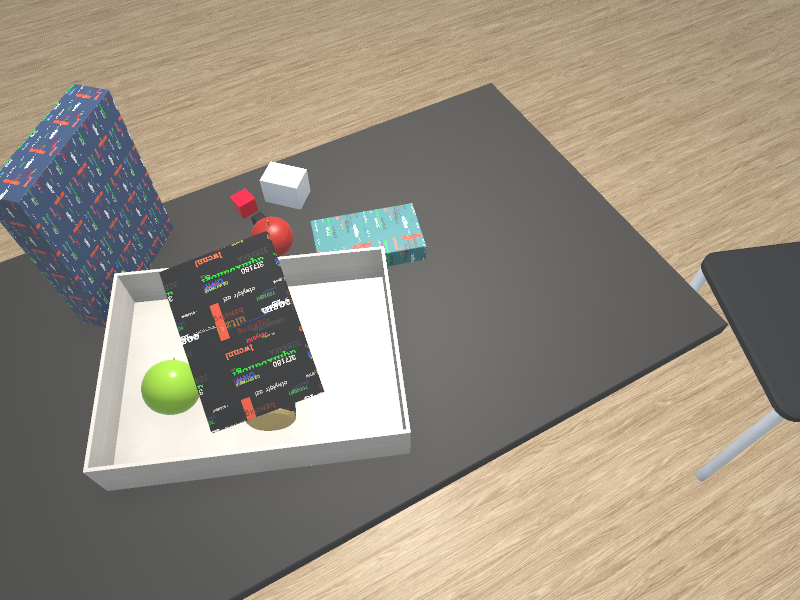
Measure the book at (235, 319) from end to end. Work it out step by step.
Real span ≈ 21.9 cm
Edge pixels: (212, 252), (267, 412)
Apparent span = √((267 − 212)² + (412 − 252)²) = 169 px
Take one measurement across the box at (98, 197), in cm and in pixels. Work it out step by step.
Real span ≈ 21.4 cm
Edge pixels: (27, 255), (142, 162)
Apparent span = √((142 − 27)² + (255 − 162)²) = 148 px
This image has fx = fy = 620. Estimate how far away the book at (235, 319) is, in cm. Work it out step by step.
Depth = focal length × real span ÷ apparent span = 620 × 21.9 ÷ 169 = 80.3 cm
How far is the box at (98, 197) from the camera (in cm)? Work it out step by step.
Depth = focal length × real span ÷ apparent span = 620 × 21.4 ÷ 148 = 89.6 cm
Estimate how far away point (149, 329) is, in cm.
94.6
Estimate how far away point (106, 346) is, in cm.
84.7
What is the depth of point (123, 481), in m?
0.792
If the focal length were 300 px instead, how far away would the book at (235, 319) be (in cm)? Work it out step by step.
Depth = focal length × real span ÷ apparent span = 300 × 21.9 ÷ 169 = 38.9 cm
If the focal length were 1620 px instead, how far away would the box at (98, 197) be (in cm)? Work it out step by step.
Depth = focal length × real span ÷ apparent span = 1620 × 21.4 ÷ 148 = 234.2 cm
